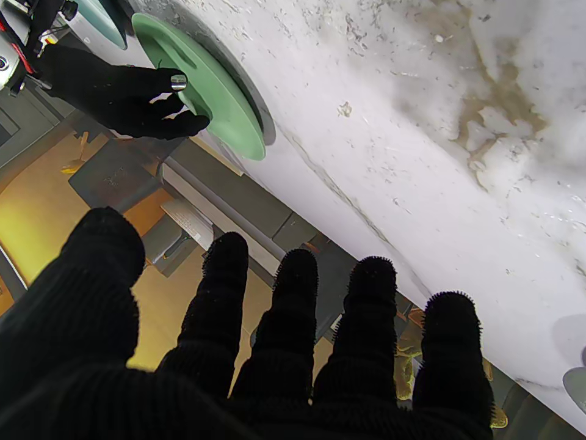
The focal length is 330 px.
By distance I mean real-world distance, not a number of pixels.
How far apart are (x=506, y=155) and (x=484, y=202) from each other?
4.1 cm

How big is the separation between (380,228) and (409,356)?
0.219 meters

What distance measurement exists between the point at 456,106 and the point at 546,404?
396mm

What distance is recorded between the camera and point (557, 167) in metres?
0.136

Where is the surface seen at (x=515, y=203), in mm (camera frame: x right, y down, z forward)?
(108, -8, 169)

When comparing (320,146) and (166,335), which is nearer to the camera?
(320,146)

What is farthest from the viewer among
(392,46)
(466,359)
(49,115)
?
(49,115)

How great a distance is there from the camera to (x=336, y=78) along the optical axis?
19.6 centimetres

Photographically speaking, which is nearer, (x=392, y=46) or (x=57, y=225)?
(x=392, y=46)

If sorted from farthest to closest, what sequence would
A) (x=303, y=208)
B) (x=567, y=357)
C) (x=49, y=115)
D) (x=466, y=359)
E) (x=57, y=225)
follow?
1. (x=49, y=115)
2. (x=57, y=225)
3. (x=303, y=208)
4. (x=567, y=357)
5. (x=466, y=359)

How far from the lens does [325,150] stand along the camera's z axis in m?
0.286

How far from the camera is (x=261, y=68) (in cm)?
25.6

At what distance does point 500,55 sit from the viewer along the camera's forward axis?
0.389 feet

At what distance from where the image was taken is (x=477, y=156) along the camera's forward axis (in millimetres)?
163

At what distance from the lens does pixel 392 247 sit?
34.8 centimetres

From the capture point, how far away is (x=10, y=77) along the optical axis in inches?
11.08

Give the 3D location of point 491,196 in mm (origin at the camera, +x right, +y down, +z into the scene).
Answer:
(101, -12, 178)

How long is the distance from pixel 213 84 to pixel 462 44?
0.285 m

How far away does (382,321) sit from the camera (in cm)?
12.1

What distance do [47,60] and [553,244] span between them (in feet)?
1.345

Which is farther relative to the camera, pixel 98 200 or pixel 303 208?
pixel 98 200

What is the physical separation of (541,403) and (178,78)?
0.524 meters

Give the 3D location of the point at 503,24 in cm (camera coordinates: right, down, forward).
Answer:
(6.6, -6.2, 11.0)
